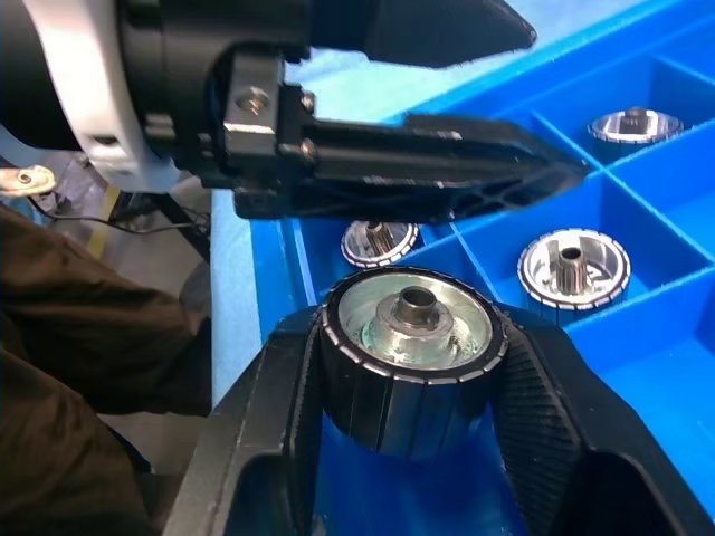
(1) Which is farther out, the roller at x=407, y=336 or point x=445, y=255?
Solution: point x=445, y=255
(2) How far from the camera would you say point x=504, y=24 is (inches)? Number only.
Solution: 4.4
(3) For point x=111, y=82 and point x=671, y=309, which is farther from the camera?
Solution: point x=671, y=309
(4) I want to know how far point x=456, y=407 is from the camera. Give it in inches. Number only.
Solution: 3.0
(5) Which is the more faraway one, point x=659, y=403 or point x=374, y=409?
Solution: point x=659, y=403
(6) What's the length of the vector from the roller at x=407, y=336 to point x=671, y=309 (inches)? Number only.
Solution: 3.8
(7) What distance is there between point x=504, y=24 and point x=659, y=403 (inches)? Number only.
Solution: 4.7
